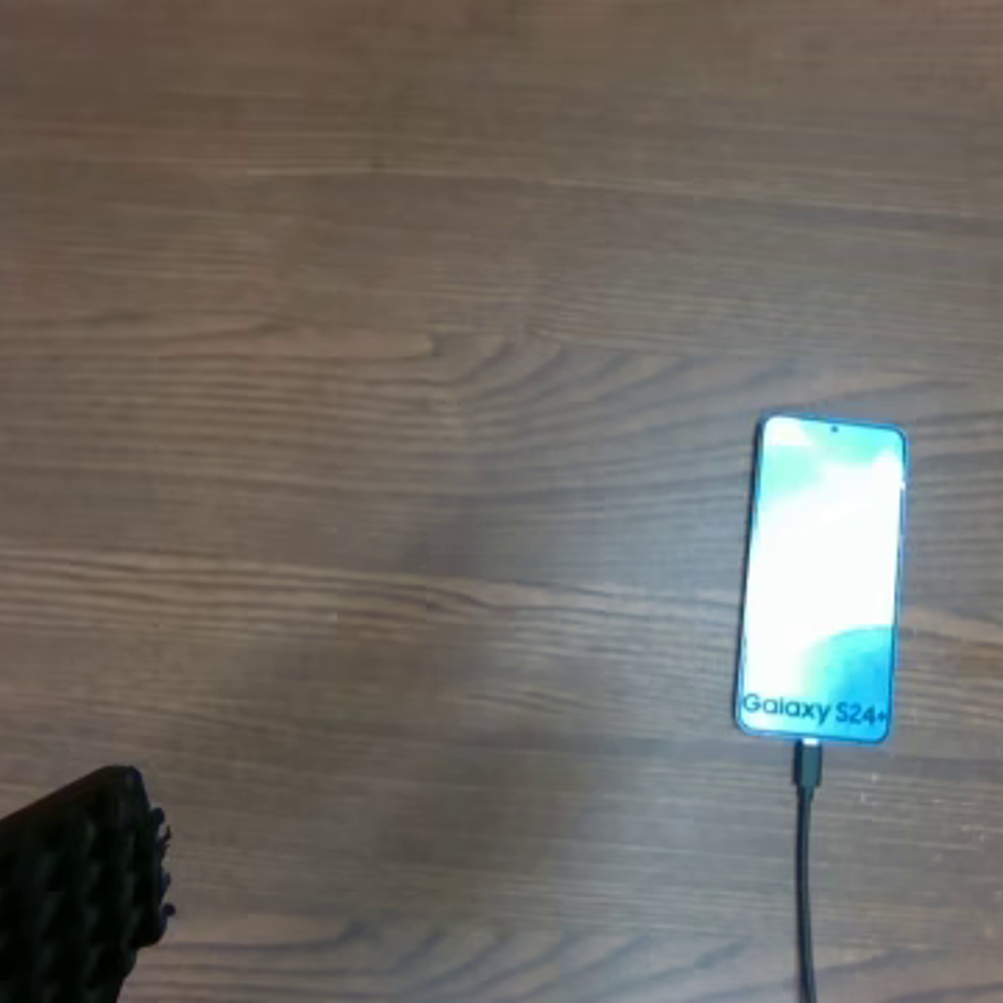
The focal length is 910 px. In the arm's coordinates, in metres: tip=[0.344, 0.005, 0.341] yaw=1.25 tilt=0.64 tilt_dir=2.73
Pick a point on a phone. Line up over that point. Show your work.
Phone: at (831, 469)
Spot straight below the gripper: (552, 701)
Offset right in the image ≈ 0.137 m
Offset up in the image ≈ 0.115 m
Image right, in the arm's axes = (cos(yaw), sin(yaw)) = (cos(1.25), sin(1.25)) = (0.315, 0.949)
Image up, in the arm's axes = (-sin(yaw), cos(yaw)) = (-0.949, 0.315)
Move = offset right · image right + offset up · image up = 0.137 · (0.315, 0.949) + 0.115 · (-0.949, 0.315) = (-0.066, 0.166) m
New position = tip + move = (0.344, 0.005) + (-0.066, 0.166) = (0.278, 0.171) m
Length of the move = √((-0.066)² + 0.166²) = 0.179 m
Lined up before moving (within 0.02 m)? 0.179 ≥ 0.02, so no
